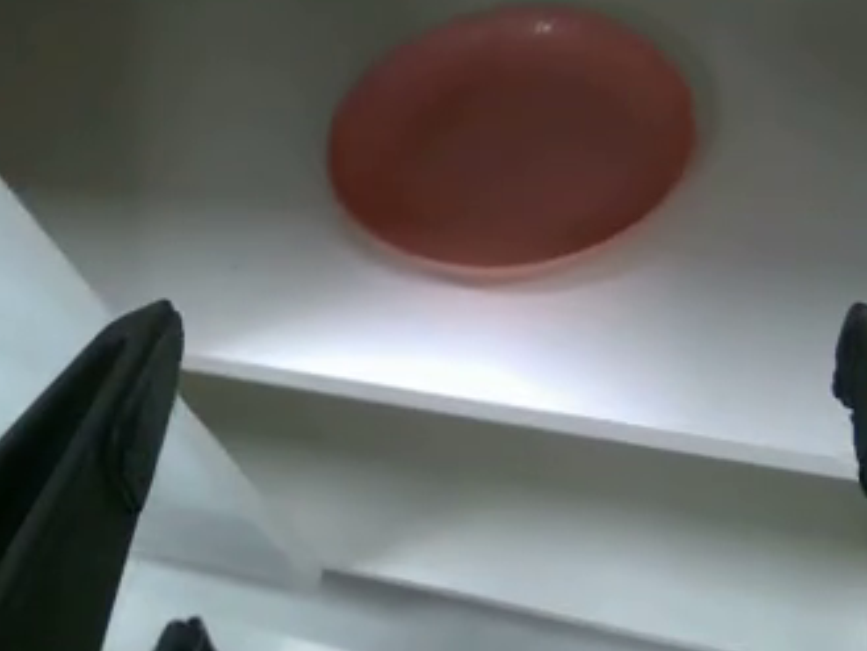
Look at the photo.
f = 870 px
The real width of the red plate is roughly 157 mm.
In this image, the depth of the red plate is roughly 386 mm.
